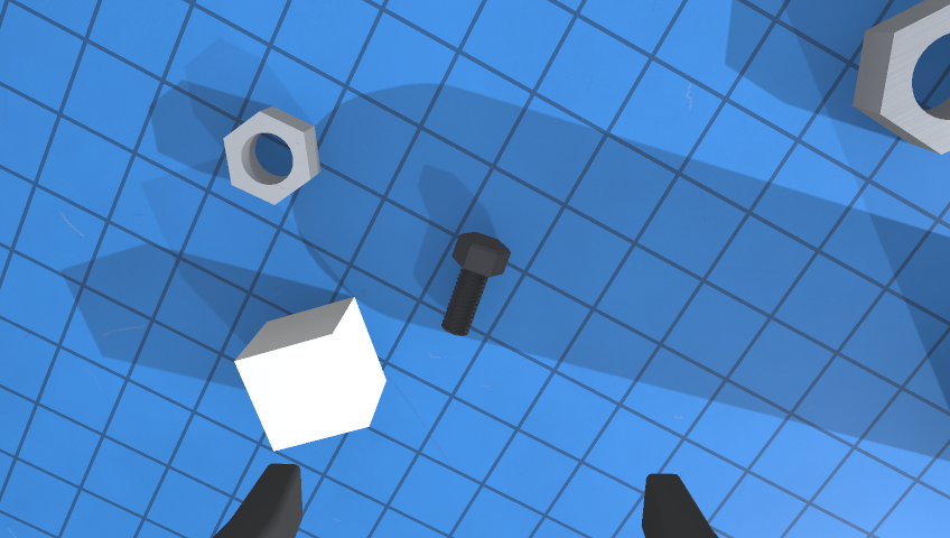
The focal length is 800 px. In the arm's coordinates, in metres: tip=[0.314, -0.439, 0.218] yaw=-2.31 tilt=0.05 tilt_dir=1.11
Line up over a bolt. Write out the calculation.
Bolt: pixel (473, 278)
Spot straight below the gripper: (496, 279)
Offset right in the picture ≈ -0.008 m
Offset up in the picture ≈ 0.004 m
Picture right, in the arm's axes = (cos(yaw), sin(yaw)) = (cos(-2.31), sin(-2.31)) = (-0.674, -0.739)
Picture up, in the arm's axes = (-sin(yaw), cos(yaw)) = (0.739, -0.674)
Move = offset right × picture right + offset up × picture up = -0.008 × (-0.674, -0.739) + 0.004 × (0.739, -0.674) = (0.008, 0.003) m
Target = tip + move = (0.314, -0.439) + (0.008, 0.003) = (0.322, -0.436) m
Length of the move = √(0.008² + 0.003²) = 0.009 m
Already lined up (within 0.02 m)? 0.009 < 0.02, so yes
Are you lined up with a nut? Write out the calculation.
Nut: pixel (250, 166)
Spot straight below the gripper: (496, 279)
Offset right in the picture ≈ -0.080 m
Offset up in the picture ≈ 0.038 m
Picture right, in the arm's axes = (cos(yaw), sin(yaw)) = (cos(-2.31), sin(-2.31)) = (-0.674, -0.739)
Picture up, in the arm's axes = (-sin(yaw), cos(yaw)) = (0.739, -0.674)
Move = offset right × picture right + offset up × picture up = -0.080 × (-0.674, -0.739) + 0.038 × (0.739, -0.674) = (0.082, 0.034) m
Target = tip + move = (0.314, -0.439) + (0.082, 0.034) = (0.396, -0.405) m
Length of the move = √(0.082² + 0.034²) = 0.089 m
Lined up (within 0.02 m)? 0.089 ≥ 0.02, so no
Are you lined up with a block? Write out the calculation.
Block: pixel (313, 374)
Spot straight below the gripper: (496, 279)
Offset right in the picture ≈ -0.056 m
Offset up in the picture ≈ -0.024 m
Picture right, in the arm's axes = (cos(yaw), sin(yaw)) = (cos(-2.31), sin(-2.31)) = (-0.674, -0.739)
Picture up, in the arm's axes = (-sin(yaw), cos(yaw)) = (0.739, -0.674)
Move = offset right × picture right + offset up × picture up = -0.056 × (-0.674, -0.739) + (-0.024) × (0.739, -0.674) = (0.020, 0.058) m
Target = tip + move = (0.314, -0.439) + (0.020, 0.058) = (0.334, -0.381) m
Length of the move = √(0.020² + 0.058²) = 0.061 m
Lined up (within 0.02 m)? 0.061 ≥ 0.02, so no
